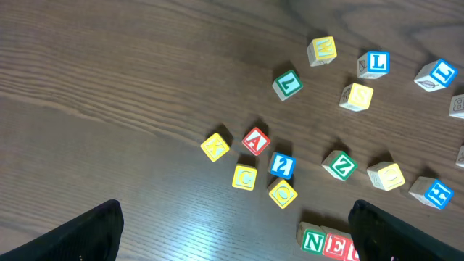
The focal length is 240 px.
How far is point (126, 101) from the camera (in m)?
0.36
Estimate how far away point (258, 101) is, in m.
0.36
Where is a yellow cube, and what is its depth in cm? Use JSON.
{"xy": [214, 147], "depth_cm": 32.7}
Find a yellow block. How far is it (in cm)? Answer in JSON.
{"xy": [283, 193], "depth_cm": 32.2}
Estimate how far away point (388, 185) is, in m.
0.32
